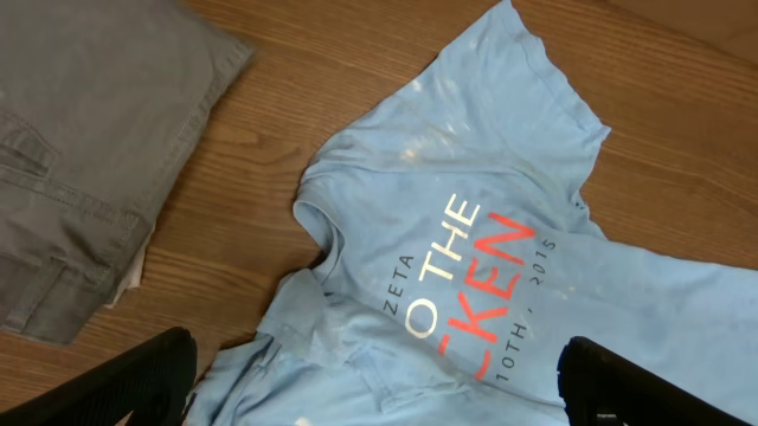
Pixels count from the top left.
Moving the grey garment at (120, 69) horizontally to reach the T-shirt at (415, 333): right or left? right
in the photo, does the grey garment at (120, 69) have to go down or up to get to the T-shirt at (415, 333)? down
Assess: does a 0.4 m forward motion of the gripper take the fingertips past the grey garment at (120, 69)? yes
